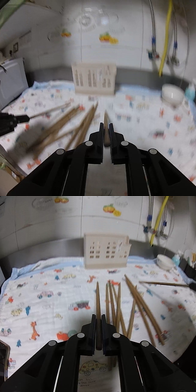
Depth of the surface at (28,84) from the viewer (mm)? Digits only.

604

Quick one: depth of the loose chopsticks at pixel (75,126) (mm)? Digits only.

260

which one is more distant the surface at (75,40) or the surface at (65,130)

surface at (75,40)

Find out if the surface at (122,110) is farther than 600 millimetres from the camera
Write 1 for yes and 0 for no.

0

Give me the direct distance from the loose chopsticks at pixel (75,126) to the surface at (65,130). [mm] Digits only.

32

